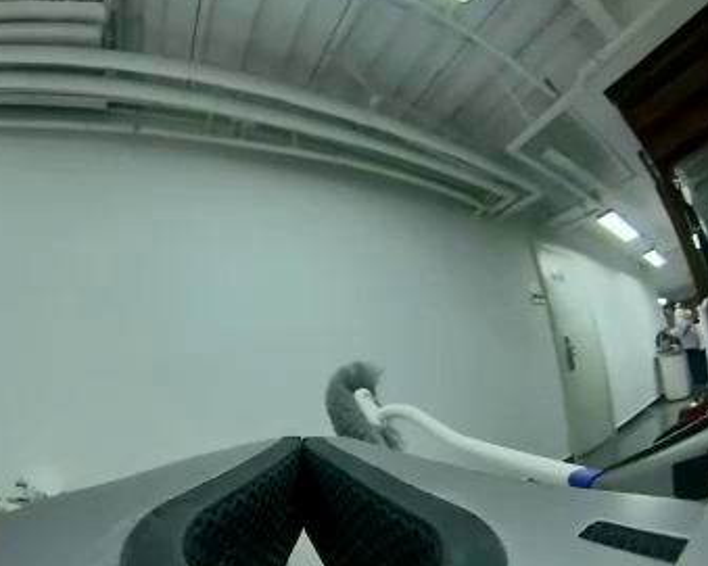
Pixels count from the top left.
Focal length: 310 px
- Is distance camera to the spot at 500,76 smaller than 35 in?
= no
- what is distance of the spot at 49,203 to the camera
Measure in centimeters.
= 103.4
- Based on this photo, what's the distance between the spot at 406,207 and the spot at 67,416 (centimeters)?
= 224.6
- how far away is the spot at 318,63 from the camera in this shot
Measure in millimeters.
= 1583
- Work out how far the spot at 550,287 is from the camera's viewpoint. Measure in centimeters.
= 294.2
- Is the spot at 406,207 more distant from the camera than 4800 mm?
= no
